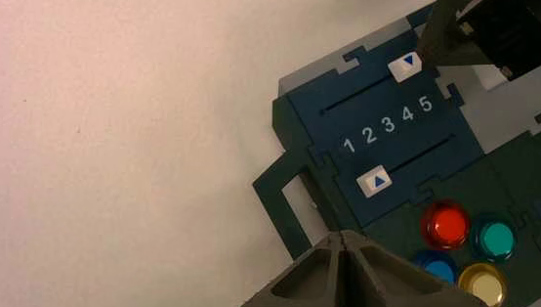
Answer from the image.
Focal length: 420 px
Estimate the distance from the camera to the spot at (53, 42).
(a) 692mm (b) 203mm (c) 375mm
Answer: c
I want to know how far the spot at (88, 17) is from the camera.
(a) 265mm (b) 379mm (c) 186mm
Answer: b
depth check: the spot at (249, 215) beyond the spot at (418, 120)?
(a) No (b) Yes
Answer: b
